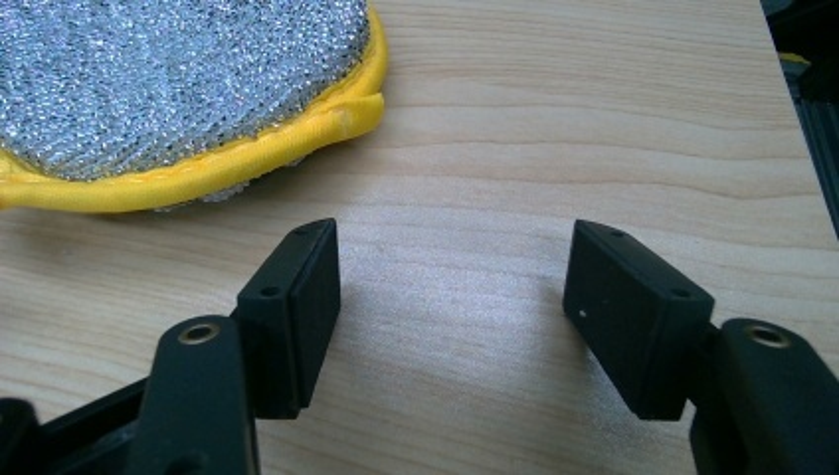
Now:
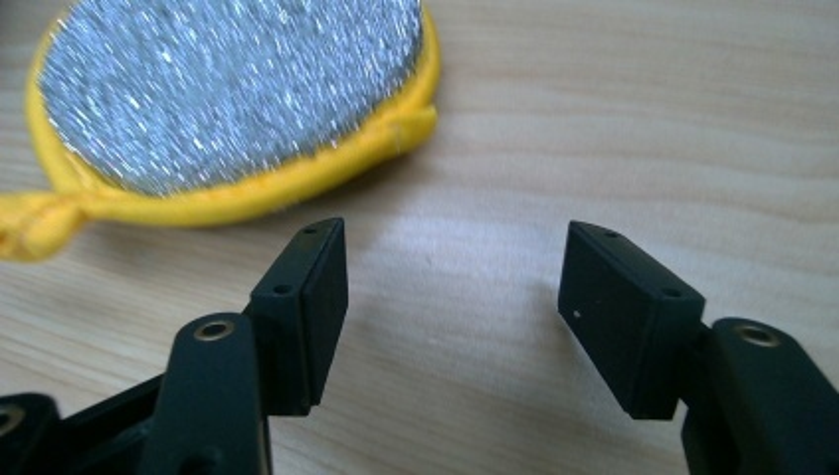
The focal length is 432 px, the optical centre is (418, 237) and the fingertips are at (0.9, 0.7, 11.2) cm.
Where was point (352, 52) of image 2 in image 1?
[297, 39]
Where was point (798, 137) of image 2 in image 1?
[727, 125]
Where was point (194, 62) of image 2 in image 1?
[129, 48]
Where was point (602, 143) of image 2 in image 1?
[549, 133]
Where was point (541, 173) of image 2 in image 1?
[490, 161]
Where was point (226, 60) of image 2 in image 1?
[164, 46]
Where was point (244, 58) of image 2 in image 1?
[183, 44]
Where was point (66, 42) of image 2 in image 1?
out of view
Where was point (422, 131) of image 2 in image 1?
[369, 116]
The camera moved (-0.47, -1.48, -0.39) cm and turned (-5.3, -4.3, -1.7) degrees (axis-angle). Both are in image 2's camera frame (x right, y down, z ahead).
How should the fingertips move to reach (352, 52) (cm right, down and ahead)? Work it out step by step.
Match in image 1: (297, 39)
Lens distortion: small
Corrected for the turn = (297, 39) rotated by (5.3, 4.3, 1.7) degrees = (333, -11)
Shift in y = -11 - 52 = -63 px
Pixels from centre = -11 - 237 = -248 px
Depth = (focal length * move down - pixels from centre * move ahead) / shift = (432 * (-1.48) - (-248) * (-0.39)) / (-63) = (-639.36 - 96.72) / (-63) = -736.08 / (-63) = 11.7 cm
Right of the camera = (x - centre x) * depth / focal length = (352 - 418) * 11.7 / 432 = -1.8 cm
Down from the camera = (y - centre y) * depth / focal length = (52 - 237) * 11.7 / 432 = -5.0 cm
Offset = (right, down, depth) - fingertips = (-1.8, -5.0, 11.7) - (0.9, 0.7, 11.2) = (-2.7, -5.7, 0.5) cm
Would the fingertips close on that exact spot? no
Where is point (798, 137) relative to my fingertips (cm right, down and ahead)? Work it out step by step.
Match in image 1: (727, 125)
Lens distortion: small
Corrected for the turn = (727, 125) rotated by (5.3, 4.3, 1.7) degrees = (793, 83)
Shift in y = 83 - 137 = -54 px
Pixels from centre = 83 - 237 = -154 px
Depth = (focal length * move down - pixels from centre * move ahead) / shift = (432 * (-1.48) - (-154) * (-0.39)) / (-54) = (-639.36 - 60.06) / (-54) = -699.42 / (-54) = 13.0 cm
Right of the camera ~ 11.6 cm
Down from the camera ~ -3.0 cm
Offset = (right, down, depth) - fingertips = (11.6, -3.0, 13.0) - (0.9, 0.7, 11.2) = (10.7, -3.7, 1.8) cm
Would the fingertips close on that exact spot? no
